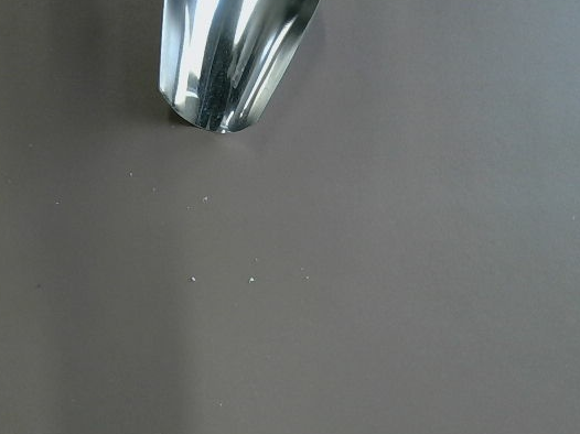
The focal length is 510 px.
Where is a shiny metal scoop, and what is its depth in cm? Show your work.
Position in the image: (238, 28)
Edge pixels: (161, 32), (301, 37)
Span in the image = √((301 - 161)² + (37 - 32)²) = 140 px
Physical span ≈ 8.7 cm
Depth = focal length × physical span / span in the image = 510 × 8.7 / 140 = 31.7 cm
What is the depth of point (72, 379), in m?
0.349
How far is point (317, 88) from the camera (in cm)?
34.7
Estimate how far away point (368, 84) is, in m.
0.346
